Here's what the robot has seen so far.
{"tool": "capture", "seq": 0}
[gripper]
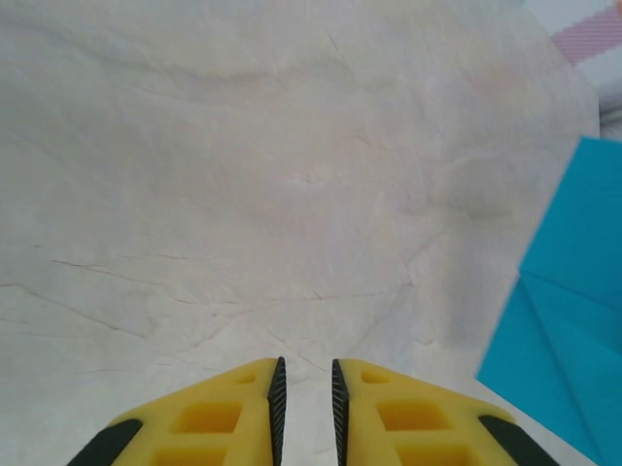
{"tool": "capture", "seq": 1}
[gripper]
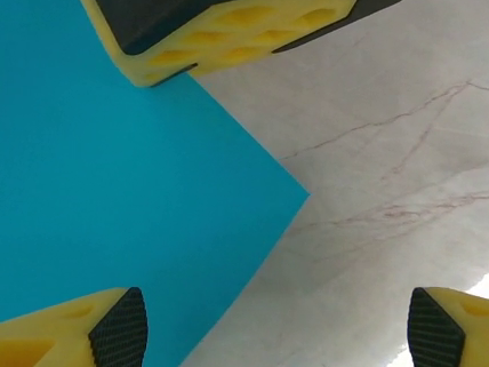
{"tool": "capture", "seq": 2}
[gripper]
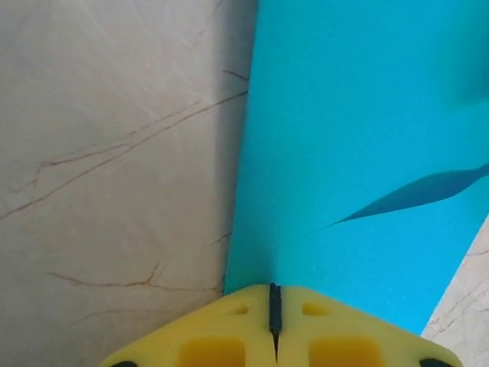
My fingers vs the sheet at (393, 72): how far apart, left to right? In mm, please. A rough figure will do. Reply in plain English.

The lateral move that lines the hand up with the sheet at (393, 72) is 26 mm right.

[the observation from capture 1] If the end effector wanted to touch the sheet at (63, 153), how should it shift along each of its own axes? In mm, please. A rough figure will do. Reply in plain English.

The end effector reaches the sheet at (63, 153) with its fingertips after moving 68 mm left, 6 mm up and 60 mm forward.

